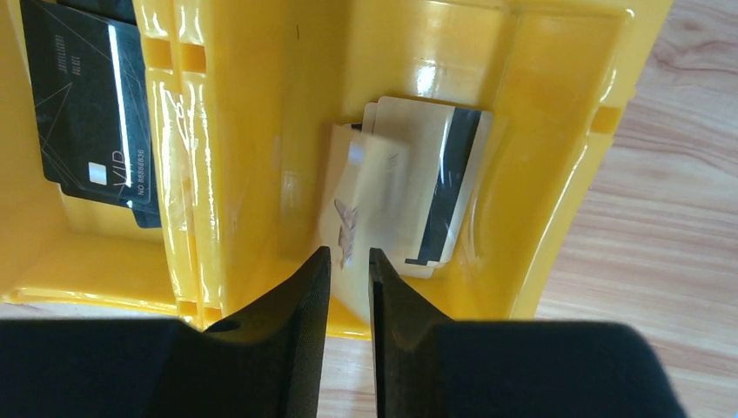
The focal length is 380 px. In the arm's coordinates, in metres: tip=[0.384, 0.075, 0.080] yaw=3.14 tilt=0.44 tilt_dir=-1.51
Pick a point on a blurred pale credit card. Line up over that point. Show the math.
Blurred pale credit card: pixel (369, 186)
Spot straight below the gripper: (354, 225)
Error right in the picture ≈ 0.007 m
Error up in the picture ≈ 0.017 m
Picture right, in the arm's axes = (cos(yaw), sin(yaw)) = (cos(3.14), sin(3.14)) = (-1.000, 0.002)
Picture up, in the arm's axes = (-sin(yaw), cos(yaw)) = (-0.002, -1.000)
Move = error right × picture right + error up × picture up = 0.007 × (-1.000, 0.002) + 0.017 × (-0.002, -1.000) = (-0.007, -0.017) m
New position = tip + move = (0.384, 0.075) + (-0.007, -0.017) = (0.377, 0.058) m
Length of the move = √((-0.007)² + (-0.017)²) = 0.018 m
Lined up to begin with (within 0.02 m)? 0.018 < 0.02, so yes
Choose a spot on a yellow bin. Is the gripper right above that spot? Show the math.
Yellow bin: pixel (566, 192)
Spot straight below the gripper: (354, 225)
Error right in the picture ≈ 0.067 m
Error up in the picture ≈ 0.037 m
Picture right, in the arm's axes = (cos(yaw), sin(yaw)) = (cos(3.14), sin(3.14)) = (-1.000, 0.002)
Picture up, in the arm's axes = (-sin(yaw), cos(yaw)) = (-0.002, -1.000)
Move = error right × picture right + error up × picture up = 0.067 × (-1.000, 0.002) + 0.037 × (-0.002, -1.000) = (-0.067, -0.037) m
New position = tip + move = (0.384, 0.075) + (-0.067, -0.037) = (0.317, 0.038) m
Length of the move = √((-0.067)² + (-0.037)²) = 0.077 m
Lined up (within 0.02 m)? 0.077 ≥ 0.02, so no
